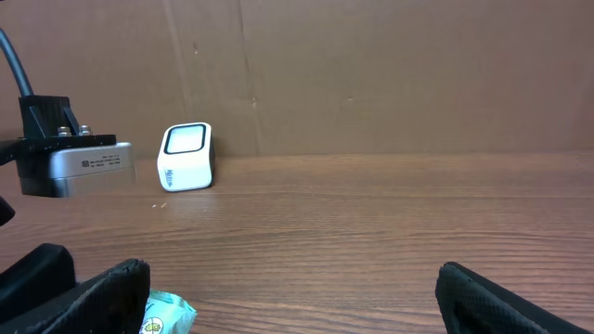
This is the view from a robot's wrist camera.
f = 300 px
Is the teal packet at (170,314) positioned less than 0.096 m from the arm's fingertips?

no

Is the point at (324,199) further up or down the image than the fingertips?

up

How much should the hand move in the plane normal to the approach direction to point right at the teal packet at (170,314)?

0.074 m left; 0.083 m down

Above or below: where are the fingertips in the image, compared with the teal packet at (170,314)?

above

